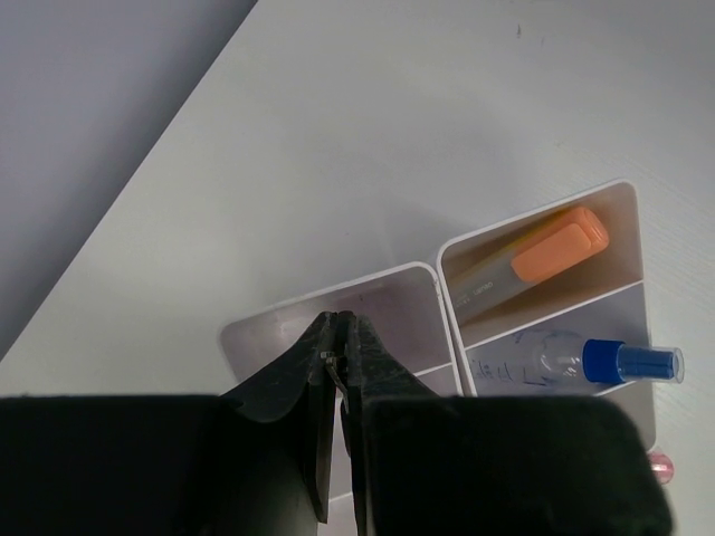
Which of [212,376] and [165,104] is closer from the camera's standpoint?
[212,376]

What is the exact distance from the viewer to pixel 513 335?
0.254 metres

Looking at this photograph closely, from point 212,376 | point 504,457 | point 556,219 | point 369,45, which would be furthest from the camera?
point 369,45

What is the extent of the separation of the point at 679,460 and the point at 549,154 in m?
0.238

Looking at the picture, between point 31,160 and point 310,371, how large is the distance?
0.280 meters

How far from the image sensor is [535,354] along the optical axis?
244mm

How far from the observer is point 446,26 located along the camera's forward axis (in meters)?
0.331

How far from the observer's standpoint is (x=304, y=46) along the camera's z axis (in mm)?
328

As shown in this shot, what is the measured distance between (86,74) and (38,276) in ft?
0.494

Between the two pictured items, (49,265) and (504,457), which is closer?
(504,457)

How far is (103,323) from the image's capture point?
310 mm

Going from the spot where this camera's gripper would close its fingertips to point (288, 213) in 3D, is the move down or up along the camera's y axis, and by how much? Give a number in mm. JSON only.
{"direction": "up", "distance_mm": 60}

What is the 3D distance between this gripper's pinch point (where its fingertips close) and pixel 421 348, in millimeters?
76

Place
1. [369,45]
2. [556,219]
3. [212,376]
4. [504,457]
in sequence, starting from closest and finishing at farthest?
[504,457] → [556,219] → [212,376] → [369,45]

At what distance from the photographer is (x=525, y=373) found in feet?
0.817

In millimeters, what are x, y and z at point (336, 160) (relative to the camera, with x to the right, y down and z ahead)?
(-17, -84, 321)

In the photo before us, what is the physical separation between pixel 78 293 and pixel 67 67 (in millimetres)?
150

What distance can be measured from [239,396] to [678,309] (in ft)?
1.140

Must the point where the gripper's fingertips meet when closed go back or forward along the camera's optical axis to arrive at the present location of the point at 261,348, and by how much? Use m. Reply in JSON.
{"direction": "forward", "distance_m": 0.055}

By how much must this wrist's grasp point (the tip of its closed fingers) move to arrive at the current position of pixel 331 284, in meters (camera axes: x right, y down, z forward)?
(-0.015, -0.009, 0.164)

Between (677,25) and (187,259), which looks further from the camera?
(677,25)

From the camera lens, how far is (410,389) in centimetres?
8.4

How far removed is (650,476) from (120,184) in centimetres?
36.4

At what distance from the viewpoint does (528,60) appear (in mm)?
330

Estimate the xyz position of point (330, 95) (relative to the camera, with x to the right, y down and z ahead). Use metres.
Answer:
(-0.023, -0.133, 0.325)

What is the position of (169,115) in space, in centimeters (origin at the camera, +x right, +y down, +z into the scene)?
(-14.5, -12.1, 32.9)

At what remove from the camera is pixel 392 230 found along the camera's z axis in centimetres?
31.7
